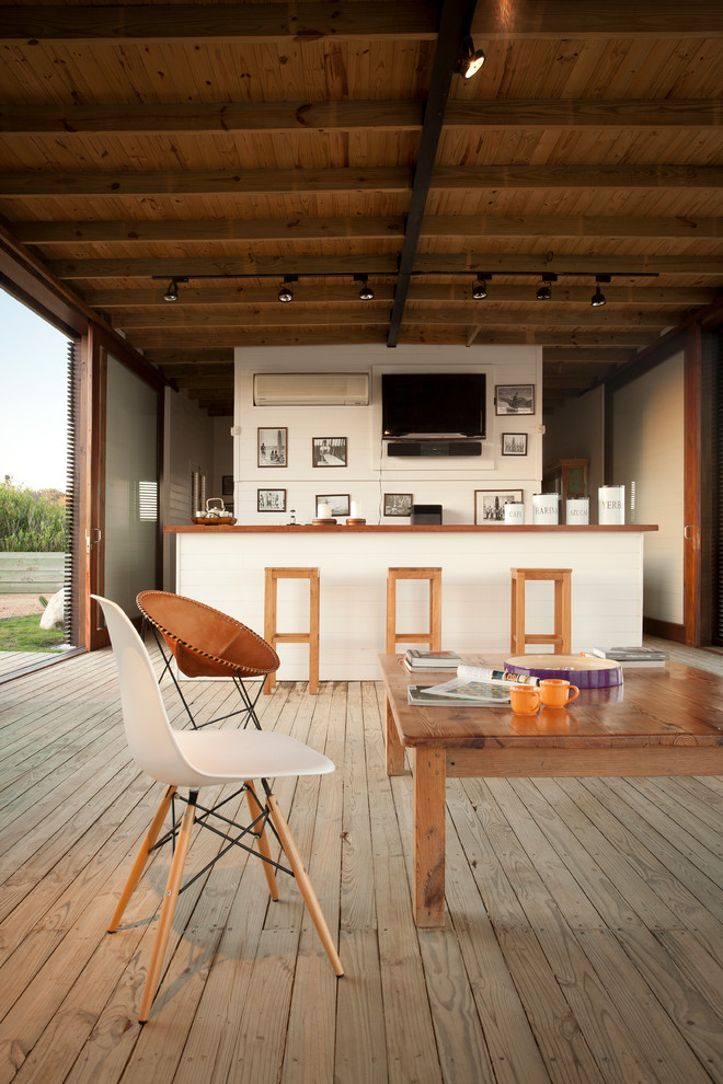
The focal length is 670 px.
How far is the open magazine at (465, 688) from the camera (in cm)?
188.8
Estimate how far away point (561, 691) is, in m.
1.764
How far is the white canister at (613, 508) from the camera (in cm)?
451.6
